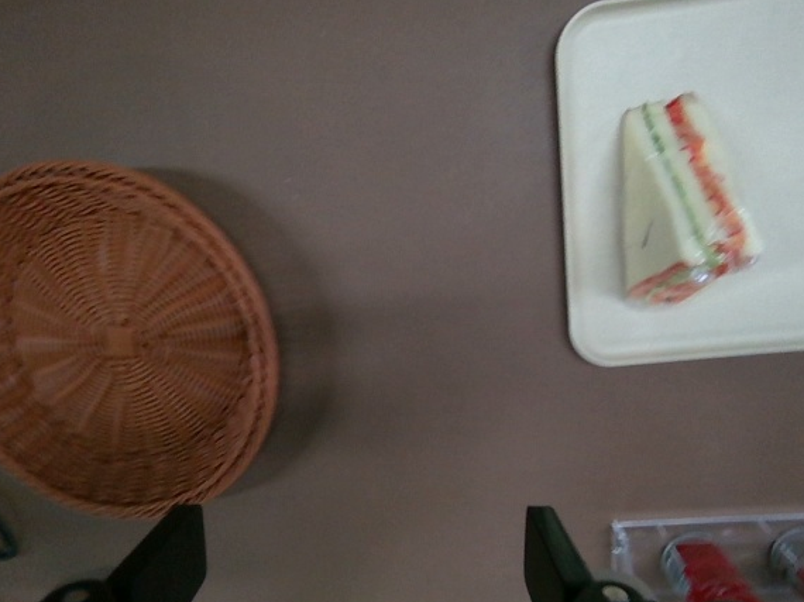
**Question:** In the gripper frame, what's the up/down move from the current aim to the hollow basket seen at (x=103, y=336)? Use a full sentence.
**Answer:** The gripper's vertical error to the hollow basket seen at (x=103, y=336), expressed in its own frame, is 3 mm up.

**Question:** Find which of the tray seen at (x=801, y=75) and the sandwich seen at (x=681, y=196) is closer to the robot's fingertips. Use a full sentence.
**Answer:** Of the tray seen at (x=801, y=75) and the sandwich seen at (x=681, y=196), the one the claw is nearest to is the sandwich.

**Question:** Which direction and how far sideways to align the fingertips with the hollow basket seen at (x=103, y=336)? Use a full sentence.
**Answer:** For the fingers to line up with the hollow basket seen at (x=103, y=336), the hand should shift 248 mm left.

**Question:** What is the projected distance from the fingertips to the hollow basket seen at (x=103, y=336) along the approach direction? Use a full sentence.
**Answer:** To be level with the hollow basket seen at (x=103, y=336), the gripper must still advance 308 mm.

